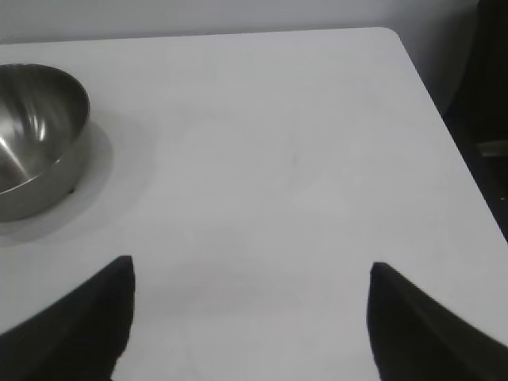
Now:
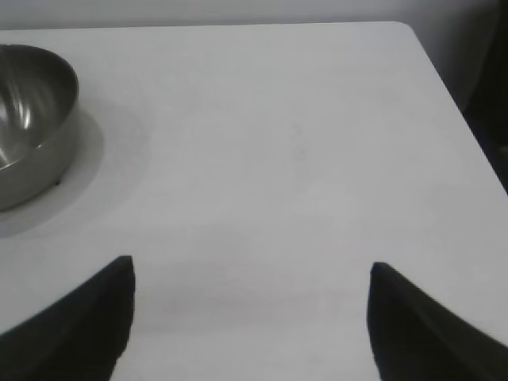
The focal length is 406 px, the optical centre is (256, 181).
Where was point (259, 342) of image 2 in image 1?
[258, 330]
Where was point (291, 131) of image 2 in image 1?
[284, 138]
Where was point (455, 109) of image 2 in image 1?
[435, 114]
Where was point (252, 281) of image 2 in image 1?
[250, 276]
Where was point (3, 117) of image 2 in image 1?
[19, 130]
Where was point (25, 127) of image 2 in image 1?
[40, 139]
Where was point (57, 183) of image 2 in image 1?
[71, 191]
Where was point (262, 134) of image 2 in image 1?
[257, 141]
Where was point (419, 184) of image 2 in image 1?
[400, 185]
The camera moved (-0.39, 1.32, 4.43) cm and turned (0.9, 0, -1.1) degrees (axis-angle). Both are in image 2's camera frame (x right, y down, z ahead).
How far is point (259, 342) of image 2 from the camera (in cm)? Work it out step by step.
In image 1: (258, 330)
Lens distortion: small
With the camera's turn undone = (258, 330) rotated by (-0.9, 0, 1.1) degrees = (255, 337)
Shift in y = 337 - 342 = -5 px, too small to triangulate
Depth ≈ 33.2 cm
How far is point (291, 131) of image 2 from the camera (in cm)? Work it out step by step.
In image 1: (284, 138)
Lens distortion: small
With the camera's turn undone = (284, 138) rotated by (-0.9, 0, 1.1) degrees = (285, 145)
Shift in y = 145 - 131 = 14 px
Pixels from centre = 145 - 181 = -36 px
Depth = (focal length × move down - pixels from centre × move ahead) / shift = (406 × 1.32 - (-36) × 4.43) / 14 = (535.92 - (-159.48)) / 14 = 695.4 / 14 = 49.7 cm
